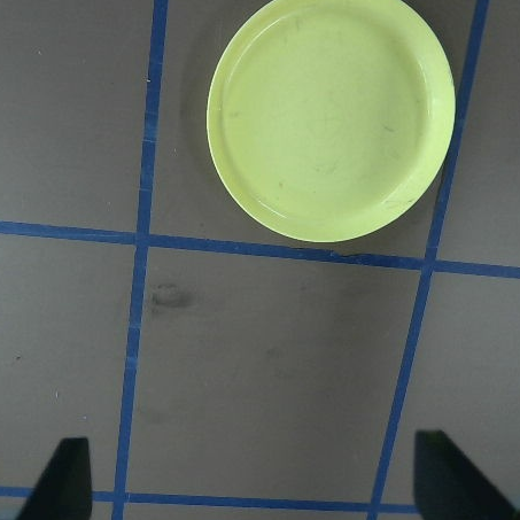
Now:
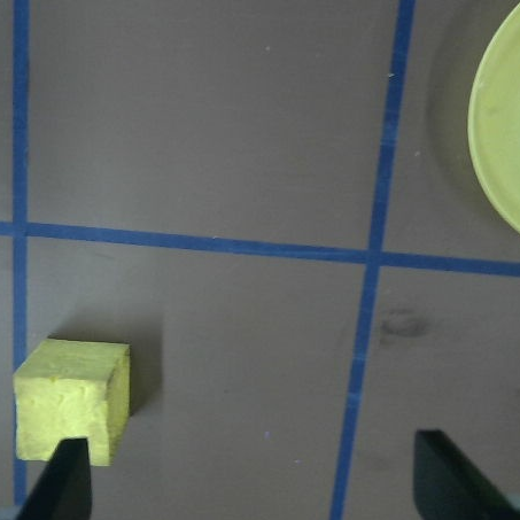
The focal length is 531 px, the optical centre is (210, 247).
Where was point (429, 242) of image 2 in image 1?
[189, 227]
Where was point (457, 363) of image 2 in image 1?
[218, 329]
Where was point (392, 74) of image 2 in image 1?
[149, 80]
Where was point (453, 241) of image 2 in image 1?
[209, 226]
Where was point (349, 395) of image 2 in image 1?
[128, 359]
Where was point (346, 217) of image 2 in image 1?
[116, 204]
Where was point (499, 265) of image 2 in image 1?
[248, 247]
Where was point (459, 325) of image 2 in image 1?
[218, 297]
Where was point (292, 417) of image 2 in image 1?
[79, 379]
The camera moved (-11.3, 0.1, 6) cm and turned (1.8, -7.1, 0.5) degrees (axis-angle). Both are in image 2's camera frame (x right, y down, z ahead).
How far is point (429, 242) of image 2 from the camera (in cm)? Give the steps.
Match in image 1: (189, 227)
Lens distortion: small
With the camera's turn undone = (189, 227) rotated by (-1.8, 7.1, -0.5) degrees = (255, 244)
Shift in x = 255 - 429 = -174 px
Pixels from centre = 255 - 210 = 45 px
Depth = (focal length × move right - pixels from centre × move ahead) / shift = (531 × (-11.3) - 45 × 6) / (-174) = (-6000.3 - 270) / (-174) = -6270.3 / (-174) = 36.0 cm
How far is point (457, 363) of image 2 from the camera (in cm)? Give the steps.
Match in image 1: (218, 329)
Lens distortion: small
With the camera's turn undone = (218, 329) rotated by (-1.8, 7.1, -0.5) degrees = (285, 347)
Shift in x = 285 - 457 = -172 px
Pixels from centre = 285 - 210 = 75 px
Depth = (focal length × move right - pixels from centre × move ahead) / shift = (531 × (-11.3) - 75 × 6) / (-172) = (-6000.3 - 450) / (-172) = -6450.3 / (-172) = 37.5 cm
